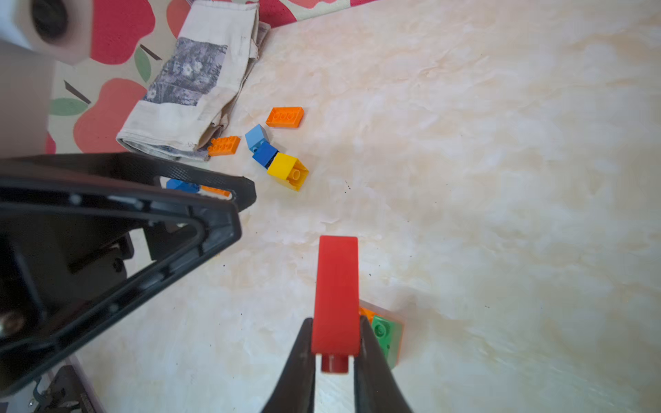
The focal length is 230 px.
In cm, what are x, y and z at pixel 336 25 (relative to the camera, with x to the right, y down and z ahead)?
(0.9, -32.4, 46.2)

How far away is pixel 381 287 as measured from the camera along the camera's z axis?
0.733 feet

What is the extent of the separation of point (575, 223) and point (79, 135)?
2.581 feet

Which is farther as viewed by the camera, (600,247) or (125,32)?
(125,32)

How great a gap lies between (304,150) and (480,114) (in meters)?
0.227

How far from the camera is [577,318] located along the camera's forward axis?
163 mm

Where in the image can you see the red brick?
(337, 286)

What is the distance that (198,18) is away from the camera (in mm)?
530

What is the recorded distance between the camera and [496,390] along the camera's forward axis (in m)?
0.164

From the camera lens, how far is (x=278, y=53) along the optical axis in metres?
0.508

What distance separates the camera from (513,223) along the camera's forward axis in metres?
0.202

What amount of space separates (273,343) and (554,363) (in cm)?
23.4

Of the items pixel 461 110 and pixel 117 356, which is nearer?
pixel 461 110

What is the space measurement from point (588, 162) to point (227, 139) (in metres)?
0.480

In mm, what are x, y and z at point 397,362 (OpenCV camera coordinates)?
(54, 125, 190)

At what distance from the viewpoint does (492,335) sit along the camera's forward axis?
17.7 cm

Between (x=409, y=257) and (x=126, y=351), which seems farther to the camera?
(x=126, y=351)

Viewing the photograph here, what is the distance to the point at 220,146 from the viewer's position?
429 millimetres
